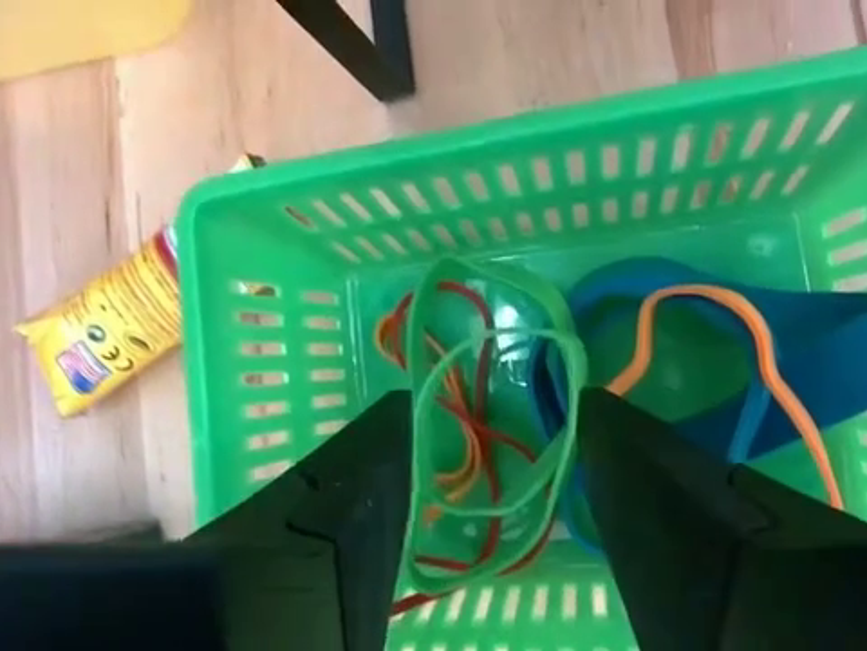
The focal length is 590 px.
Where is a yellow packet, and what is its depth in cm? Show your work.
Position in the image: (107, 331)
Edges: (91, 283), (145, 364)
Size in the image = sqrt((145 - 91)^2 + (364 - 283)^2) = 97 px
True size: about 2.8 cm
Depth = focal length * true size / size in the image = 590 * 2.8 / 97 = 17.0 cm
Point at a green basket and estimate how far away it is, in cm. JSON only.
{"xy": [822, 172], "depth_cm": 13.0}
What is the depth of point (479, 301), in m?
0.161
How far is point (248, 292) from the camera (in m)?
0.136
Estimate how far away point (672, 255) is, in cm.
15.2
